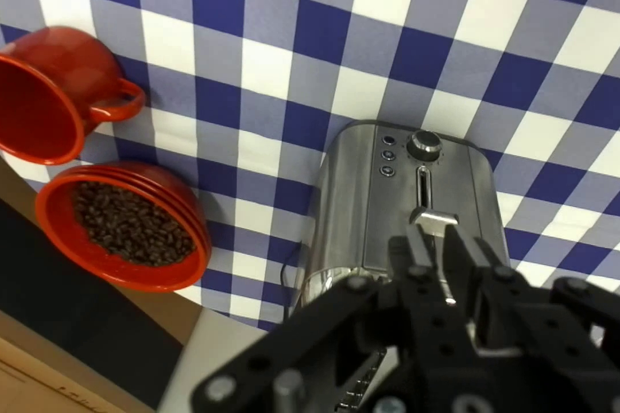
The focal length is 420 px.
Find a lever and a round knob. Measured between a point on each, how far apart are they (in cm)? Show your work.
Lever: at (436, 218), depth ≈ 27.7 cm
Round knob: at (424, 145), depth ≈ 33.0 cm
Gap in the image plane ≈ 5.6 cm
Depth gap = 33.0 − 27.7 = 5.3 cm
Distance = √(gap in the image plane² + depth gap²) = √(5.6² + 5.3²) = 7.7 cm
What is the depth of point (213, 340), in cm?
108.7
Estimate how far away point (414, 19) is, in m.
0.321
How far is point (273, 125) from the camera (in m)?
0.391
